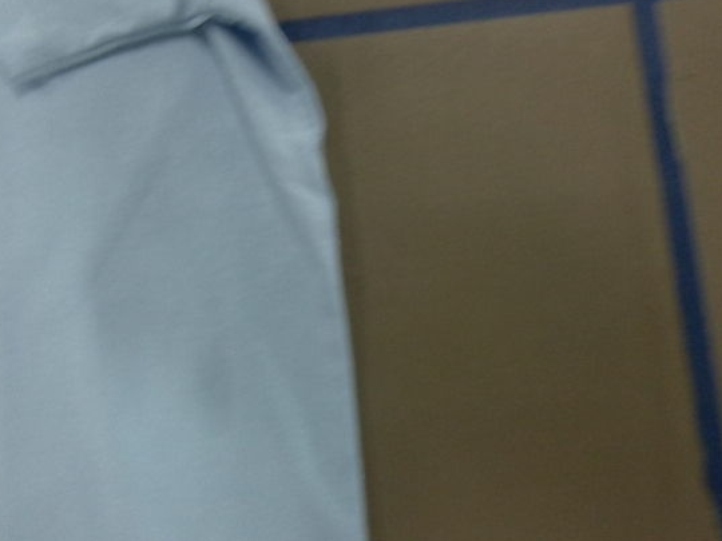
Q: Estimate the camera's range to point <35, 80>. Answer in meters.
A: The camera is separated from point <35, 80> by 0.256 m.
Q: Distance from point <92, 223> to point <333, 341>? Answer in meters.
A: The real-world distance between point <333, 341> and point <92, 223> is approximately 0.108 m.
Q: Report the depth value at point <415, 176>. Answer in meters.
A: Looking through the camera, point <415, 176> is about 0.243 m away.
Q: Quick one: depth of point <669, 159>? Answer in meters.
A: Point <669, 159> appears at a camera distance of 0.234 m.
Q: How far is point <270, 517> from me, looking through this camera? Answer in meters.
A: Point <270, 517> has a depth from the camera of 0.236 m.
